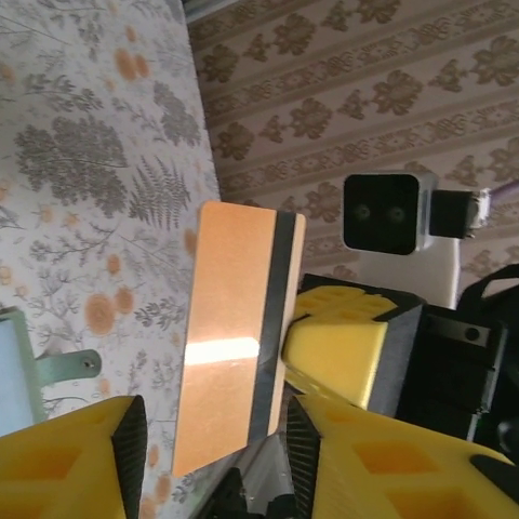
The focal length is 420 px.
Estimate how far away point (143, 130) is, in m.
0.520
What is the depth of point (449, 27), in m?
0.597
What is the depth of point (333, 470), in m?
0.062
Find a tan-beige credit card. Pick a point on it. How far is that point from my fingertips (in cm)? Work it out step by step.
Where the fingertips would meet: at (217, 414), depth ≈ 9.4 cm
Tan-beige credit card: at (247, 245), depth ≈ 13.5 cm
Ahead = object depth - fingertip depth = 13.5 - 9.4 = 4.1 cm
Right of the fingertips ≈ 1.0 cm
Down from the fingertips ≈ -3.9 cm
Straight-line distance = √(ahead² + right² + down²) = √(4.1² + 1.0² + (-3.9)²) = 5.7 cm
